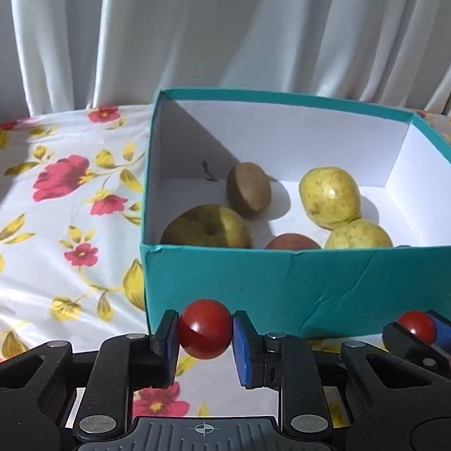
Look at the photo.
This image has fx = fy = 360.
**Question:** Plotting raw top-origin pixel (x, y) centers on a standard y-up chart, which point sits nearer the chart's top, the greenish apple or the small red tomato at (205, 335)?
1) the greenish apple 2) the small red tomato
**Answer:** 2

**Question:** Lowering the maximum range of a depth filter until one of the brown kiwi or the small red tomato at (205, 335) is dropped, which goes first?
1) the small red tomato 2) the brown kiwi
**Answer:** 2

